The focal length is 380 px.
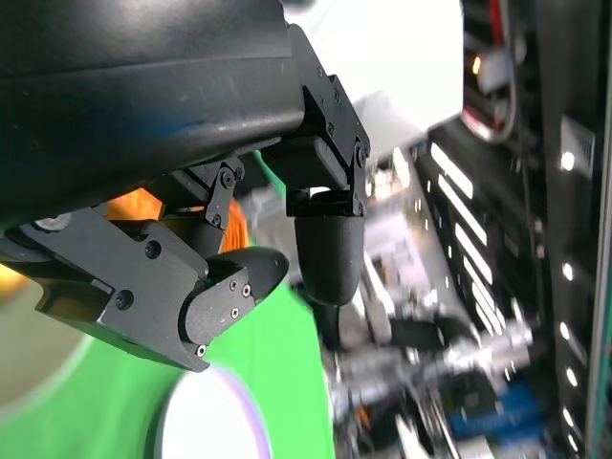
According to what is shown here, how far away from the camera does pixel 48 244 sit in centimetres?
6.6

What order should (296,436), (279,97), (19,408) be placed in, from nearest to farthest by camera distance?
(279,97) < (19,408) < (296,436)

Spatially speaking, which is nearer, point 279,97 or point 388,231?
point 279,97

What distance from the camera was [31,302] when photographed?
11.26 inches

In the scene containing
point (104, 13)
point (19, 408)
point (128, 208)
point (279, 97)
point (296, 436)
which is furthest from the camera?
point (296, 436)

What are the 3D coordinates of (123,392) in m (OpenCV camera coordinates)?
(-0.171, 0.147, 0.335)

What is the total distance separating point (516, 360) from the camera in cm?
566.3

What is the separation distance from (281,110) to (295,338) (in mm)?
745

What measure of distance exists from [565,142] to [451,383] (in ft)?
8.515

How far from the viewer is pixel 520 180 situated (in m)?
4.623

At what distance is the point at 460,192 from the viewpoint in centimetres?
586.8

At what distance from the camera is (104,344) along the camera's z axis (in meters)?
0.336

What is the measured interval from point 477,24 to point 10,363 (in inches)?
193.75

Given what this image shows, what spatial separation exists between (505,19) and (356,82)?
2.588 metres

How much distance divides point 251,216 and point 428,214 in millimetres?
5233

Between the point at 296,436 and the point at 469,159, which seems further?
the point at 469,159

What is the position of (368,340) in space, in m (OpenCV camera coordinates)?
(0.294, 0.579, 1.958)

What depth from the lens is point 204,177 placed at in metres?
0.132

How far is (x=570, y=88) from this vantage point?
10.855 ft

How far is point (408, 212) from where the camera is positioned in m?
6.002

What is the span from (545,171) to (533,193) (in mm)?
464

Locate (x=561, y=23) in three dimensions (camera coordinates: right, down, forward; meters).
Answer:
(2.093, -1.739, 3.098)
